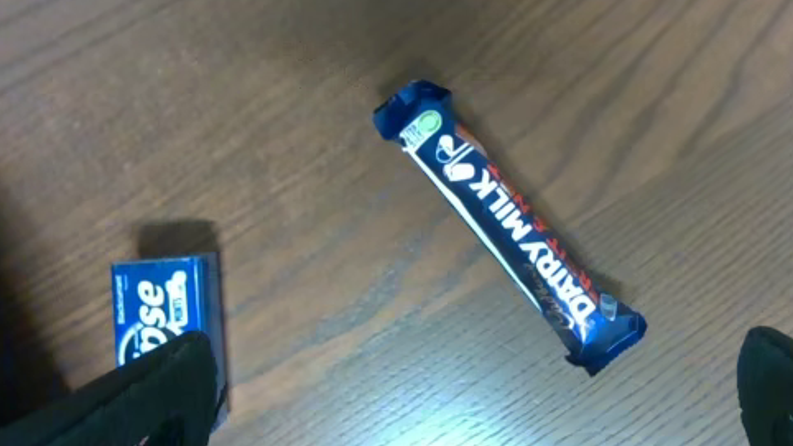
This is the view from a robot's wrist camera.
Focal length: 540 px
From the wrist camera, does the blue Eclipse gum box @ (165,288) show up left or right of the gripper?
The answer is left.
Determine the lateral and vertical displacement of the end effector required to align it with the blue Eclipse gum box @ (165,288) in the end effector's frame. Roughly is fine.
Go 13 centimeters to the left and 7 centimeters down.
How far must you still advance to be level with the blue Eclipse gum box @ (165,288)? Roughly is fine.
Estimated 11 centimeters.
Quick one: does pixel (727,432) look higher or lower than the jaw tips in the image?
In the image, pixel (727,432) appears lower than the jaw tips.
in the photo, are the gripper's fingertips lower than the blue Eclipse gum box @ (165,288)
Yes.
